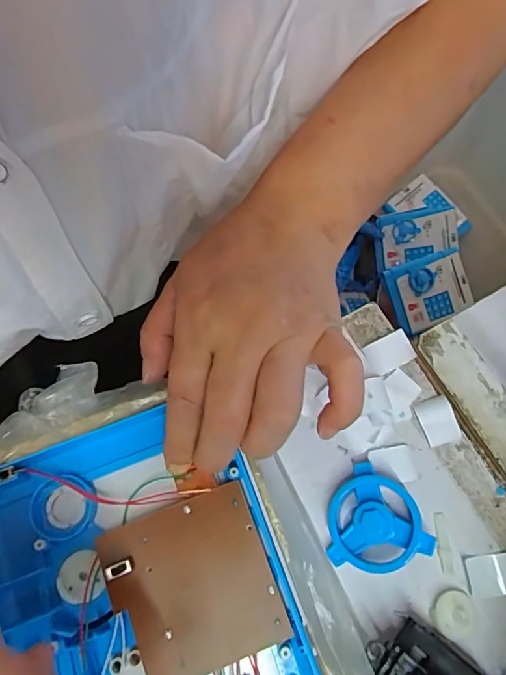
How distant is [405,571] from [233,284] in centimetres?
18.3

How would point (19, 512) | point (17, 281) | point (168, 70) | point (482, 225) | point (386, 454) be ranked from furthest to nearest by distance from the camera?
point (482, 225) → point (386, 454) → point (19, 512) → point (17, 281) → point (168, 70)

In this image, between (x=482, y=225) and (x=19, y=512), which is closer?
(x=19, y=512)

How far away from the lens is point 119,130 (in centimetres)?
19.1

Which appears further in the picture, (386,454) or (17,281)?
(386,454)

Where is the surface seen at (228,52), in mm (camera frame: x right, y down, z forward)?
(-13, -146, 248)

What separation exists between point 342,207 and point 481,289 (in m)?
1.002

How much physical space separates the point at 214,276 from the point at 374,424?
133 millimetres

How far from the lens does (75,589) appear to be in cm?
23.3

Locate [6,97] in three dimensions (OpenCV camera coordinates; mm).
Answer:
(-91, -89, 179)

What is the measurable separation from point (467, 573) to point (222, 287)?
0.202 metres

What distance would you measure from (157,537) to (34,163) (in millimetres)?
176

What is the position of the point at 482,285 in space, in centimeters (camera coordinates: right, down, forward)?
(53.1, -11.9, 111.6)

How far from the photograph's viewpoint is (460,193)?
3.703 feet

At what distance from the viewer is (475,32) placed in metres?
0.251

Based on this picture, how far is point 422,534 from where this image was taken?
24.8 cm

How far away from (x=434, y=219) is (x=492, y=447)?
2.629 ft

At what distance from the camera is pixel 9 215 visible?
201 mm

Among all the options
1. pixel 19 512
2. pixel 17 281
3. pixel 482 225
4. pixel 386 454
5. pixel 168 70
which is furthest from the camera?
pixel 482 225

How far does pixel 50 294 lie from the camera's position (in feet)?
0.745

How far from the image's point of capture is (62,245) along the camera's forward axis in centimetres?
21.4

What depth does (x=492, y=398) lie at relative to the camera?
28.1 cm
